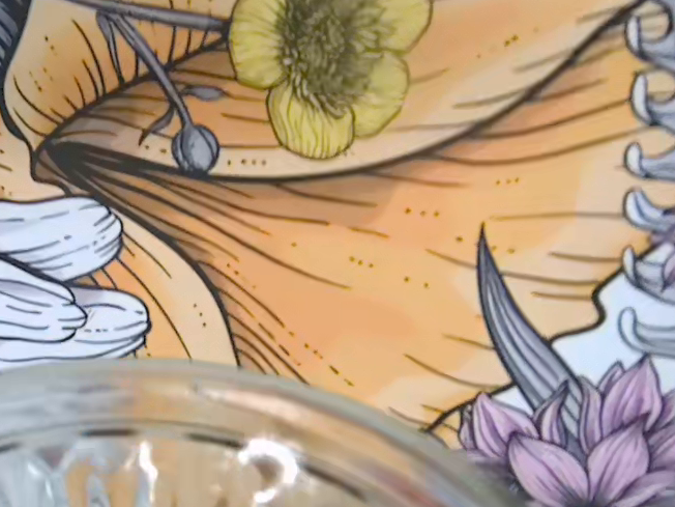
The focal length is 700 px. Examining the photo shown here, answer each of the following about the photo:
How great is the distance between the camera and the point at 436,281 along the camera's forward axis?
0.856ft

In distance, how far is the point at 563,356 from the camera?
0.275 metres

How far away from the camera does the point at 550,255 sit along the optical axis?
0.261m

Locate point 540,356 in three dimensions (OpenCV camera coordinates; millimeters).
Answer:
(66, 35, 274)

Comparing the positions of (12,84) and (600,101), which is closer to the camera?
(12,84)

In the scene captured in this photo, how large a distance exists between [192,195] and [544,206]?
11.3 cm

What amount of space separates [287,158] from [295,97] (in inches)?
0.72

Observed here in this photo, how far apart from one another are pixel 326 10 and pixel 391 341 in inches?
4.30

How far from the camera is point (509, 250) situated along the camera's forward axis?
10.21 inches

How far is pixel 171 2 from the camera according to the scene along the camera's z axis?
0.725 ft

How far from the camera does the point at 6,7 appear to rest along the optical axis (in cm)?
21.5

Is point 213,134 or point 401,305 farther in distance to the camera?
point 401,305

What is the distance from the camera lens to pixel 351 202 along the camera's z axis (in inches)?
9.78

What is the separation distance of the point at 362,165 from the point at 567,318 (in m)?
0.087

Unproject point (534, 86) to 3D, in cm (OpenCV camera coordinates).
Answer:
(5.4, -4.6, 24.2)

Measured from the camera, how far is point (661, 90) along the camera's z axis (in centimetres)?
24.7

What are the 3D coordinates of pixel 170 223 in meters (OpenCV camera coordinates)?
(-0.060, -0.010, 0.244)

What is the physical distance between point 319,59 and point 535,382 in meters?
0.132

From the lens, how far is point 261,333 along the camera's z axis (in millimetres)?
262

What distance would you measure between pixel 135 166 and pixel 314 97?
63 millimetres

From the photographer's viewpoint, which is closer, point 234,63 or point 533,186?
point 234,63
